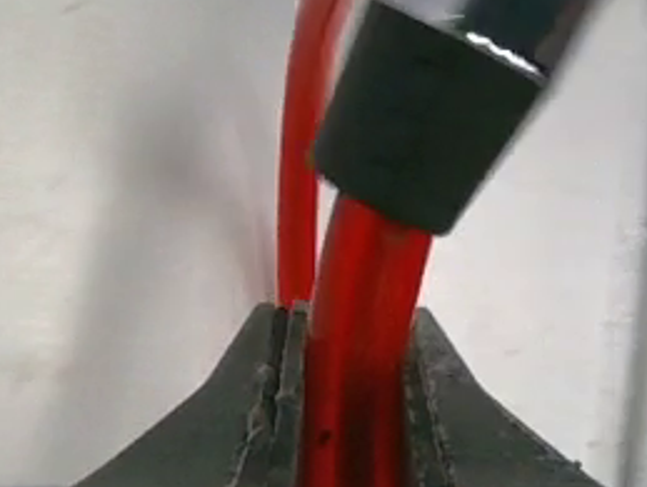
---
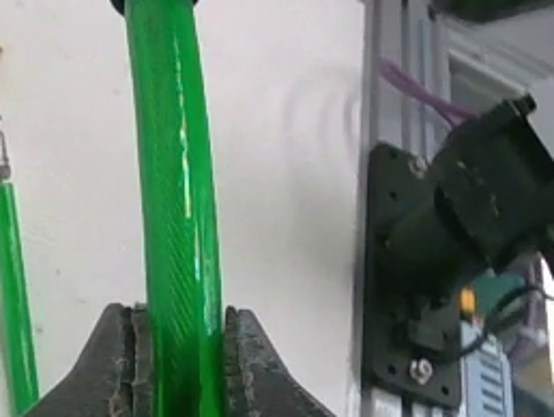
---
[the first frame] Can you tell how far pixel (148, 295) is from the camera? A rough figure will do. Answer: 31 centimetres
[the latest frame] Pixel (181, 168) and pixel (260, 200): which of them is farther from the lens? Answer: pixel (260, 200)
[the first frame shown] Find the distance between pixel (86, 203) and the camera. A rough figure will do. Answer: 30 centimetres
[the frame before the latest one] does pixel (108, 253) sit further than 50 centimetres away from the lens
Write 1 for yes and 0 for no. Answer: 0
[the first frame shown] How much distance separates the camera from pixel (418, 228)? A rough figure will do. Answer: 11 centimetres
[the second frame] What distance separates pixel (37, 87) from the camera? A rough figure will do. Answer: 50 centimetres
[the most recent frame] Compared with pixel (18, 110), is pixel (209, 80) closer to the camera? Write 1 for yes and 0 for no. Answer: 0
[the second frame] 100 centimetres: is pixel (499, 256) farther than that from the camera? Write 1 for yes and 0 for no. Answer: 0
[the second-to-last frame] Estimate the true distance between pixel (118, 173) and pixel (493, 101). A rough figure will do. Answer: 22 centimetres
